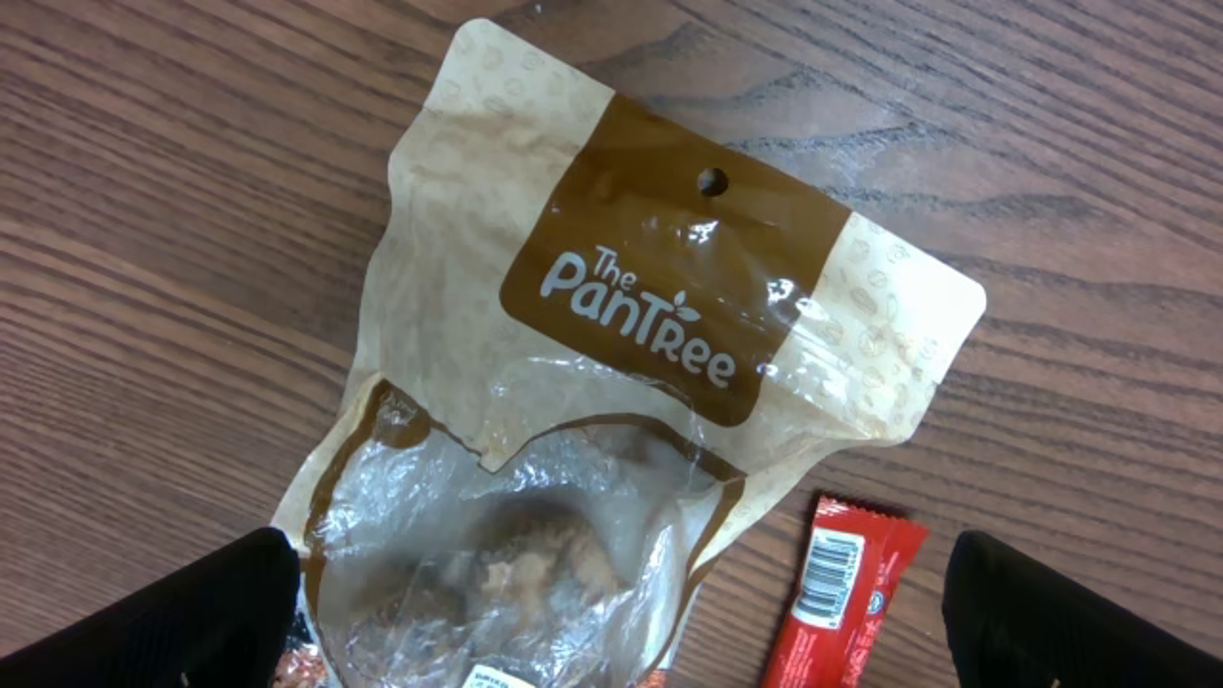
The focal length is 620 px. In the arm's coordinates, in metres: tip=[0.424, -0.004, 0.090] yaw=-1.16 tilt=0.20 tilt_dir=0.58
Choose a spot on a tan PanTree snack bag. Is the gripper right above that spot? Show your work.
Tan PanTree snack bag: pixel (652, 327)
Where the gripper would land: (618, 410)
Error right in the picture ≈ 0.009 m
Error up in the picture ≈ 0.022 m
Picture right, in the arm's axes = (cos(yaw), sin(yaw)) = (cos(-1.16), sin(-1.16)) = (0.399, -0.917)
Picture up, in the arm's axes = (-sin(yaw), cos(yaw)) = (0.917, 0.399)
Move = error right × picture right + error up × picture up = 0.009 × (0.399, -0.917) + 0.022 × (0.917, 0.399) = (0.024, 0.001) m
New position = tip + move = (0.424, -0.004) + (0.024, 0.001) = (0.448, -0.003) m
Length of the move = √(0.024² + 0.001²) = 0.024 m
Lined up (within 0.02 m)? 0.024 ≥ 0.02, so no
